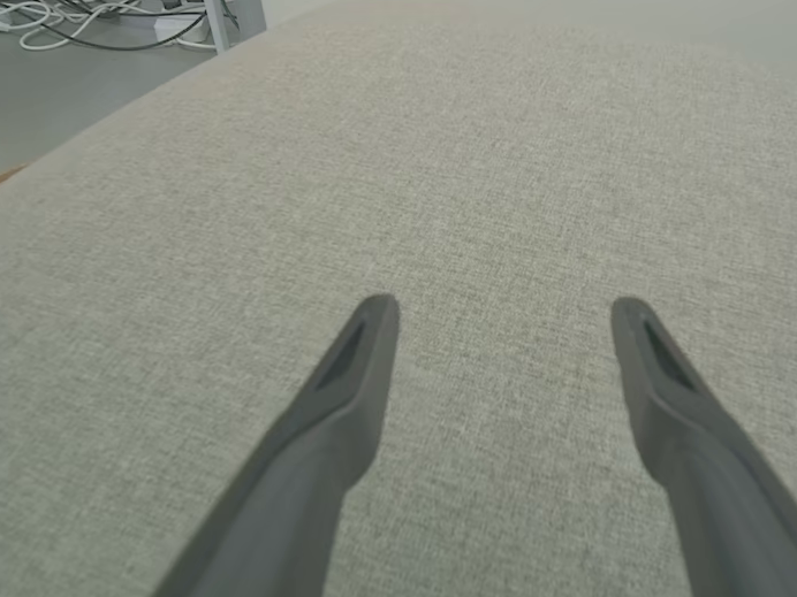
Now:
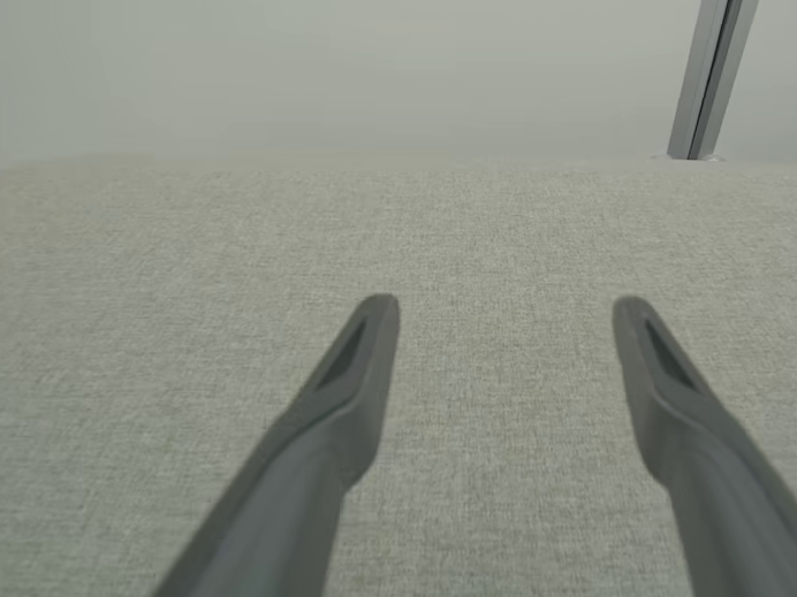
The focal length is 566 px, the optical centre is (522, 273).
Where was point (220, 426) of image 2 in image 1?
[653, 209]
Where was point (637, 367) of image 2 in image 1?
on the gripper
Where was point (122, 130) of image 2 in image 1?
out of view
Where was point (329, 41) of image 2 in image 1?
out of view
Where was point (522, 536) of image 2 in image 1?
out of view
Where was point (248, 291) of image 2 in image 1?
[642, 120]
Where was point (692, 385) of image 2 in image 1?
on the gripper
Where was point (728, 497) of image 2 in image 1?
on the gripper
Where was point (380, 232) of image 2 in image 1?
[744, 101]
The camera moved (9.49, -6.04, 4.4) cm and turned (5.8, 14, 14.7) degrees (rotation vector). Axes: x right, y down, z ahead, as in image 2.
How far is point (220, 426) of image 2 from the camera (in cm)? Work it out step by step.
Match in image 1: (653, 209)
Lens distortion: small
Corrected for the turn = (653, 209) rotated by (-5.8, -14, -14.7) degrees = (501, 254)
Disparity in x = 501 - 220 = 281 px
Pixels from centre = 501 - 522 = -21 px
Depth = (focal length · move right - pixels from centre · move ahead) / disparity = (566 · 9.49 - (-21) · 4.4) / 281 = (5371.34 - (-92.4)) / 281 = 5463.74 / 281 = 19.4 cm
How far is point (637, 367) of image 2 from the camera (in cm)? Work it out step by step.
Match in image 1: it moves with the camera, so can't triangulate
Estimated depth ≈ 8.9 cm
